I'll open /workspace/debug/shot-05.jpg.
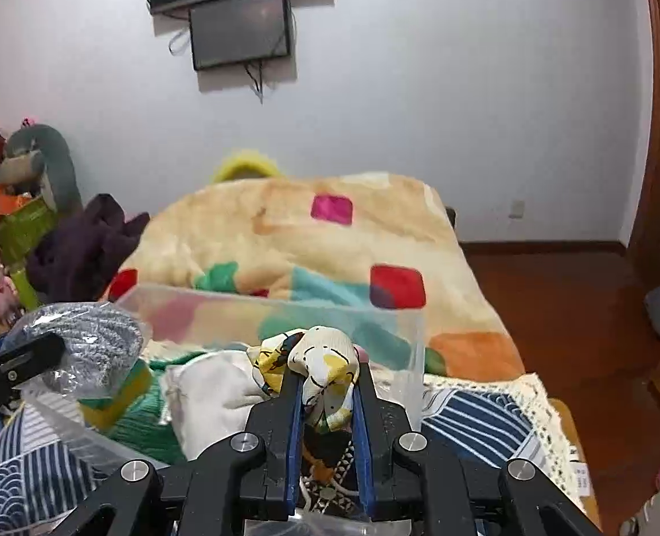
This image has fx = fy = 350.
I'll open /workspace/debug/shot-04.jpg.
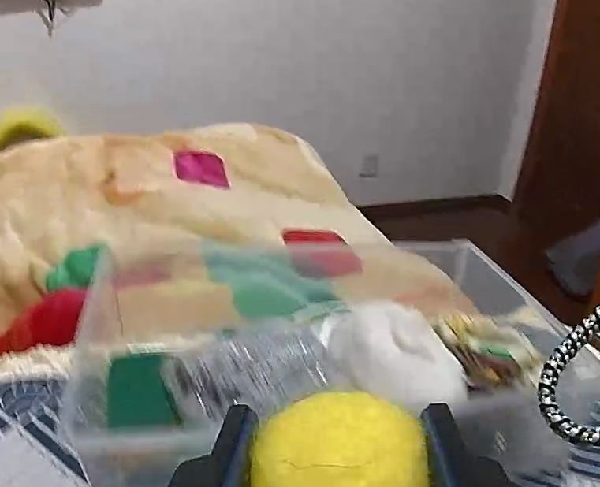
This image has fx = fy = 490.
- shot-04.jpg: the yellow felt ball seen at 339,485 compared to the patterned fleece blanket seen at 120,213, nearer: the yellow felt ball
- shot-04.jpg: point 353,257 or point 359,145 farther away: point 359,145
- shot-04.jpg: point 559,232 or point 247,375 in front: point 247,375
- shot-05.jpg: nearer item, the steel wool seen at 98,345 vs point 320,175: the steel wool seen at 98,345
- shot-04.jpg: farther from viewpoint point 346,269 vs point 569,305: point 569,305
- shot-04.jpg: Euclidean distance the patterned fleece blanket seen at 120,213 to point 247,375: 483 mm
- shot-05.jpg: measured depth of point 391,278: 544 mm
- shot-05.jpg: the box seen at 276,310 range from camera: 272 mm
